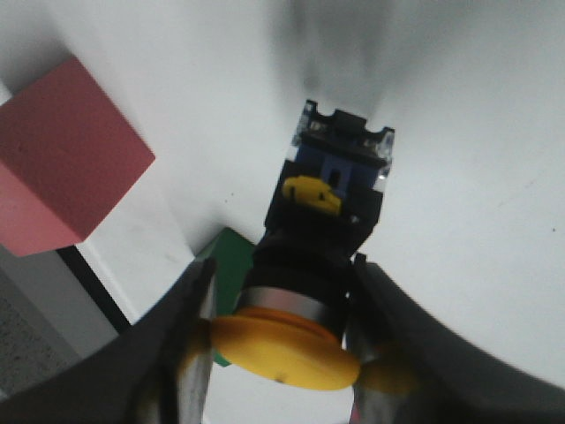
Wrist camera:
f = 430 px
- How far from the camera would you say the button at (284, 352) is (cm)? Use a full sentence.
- The button at (284, 352) sits 9.1 centimetres from the camera.
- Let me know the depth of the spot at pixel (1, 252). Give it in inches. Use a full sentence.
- The spot at pixel (1, 252) sits 10.7 inches from the camera.
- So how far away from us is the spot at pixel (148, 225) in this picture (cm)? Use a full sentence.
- The depth of the spot at pixel (148, 225) is 26.7 centimetres.
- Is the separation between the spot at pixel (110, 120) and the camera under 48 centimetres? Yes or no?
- yes
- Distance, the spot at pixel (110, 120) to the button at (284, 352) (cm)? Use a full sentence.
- The distance of the spot at pixel (110, 120) from the button at (284, 352) is about 15.2 centimetres.
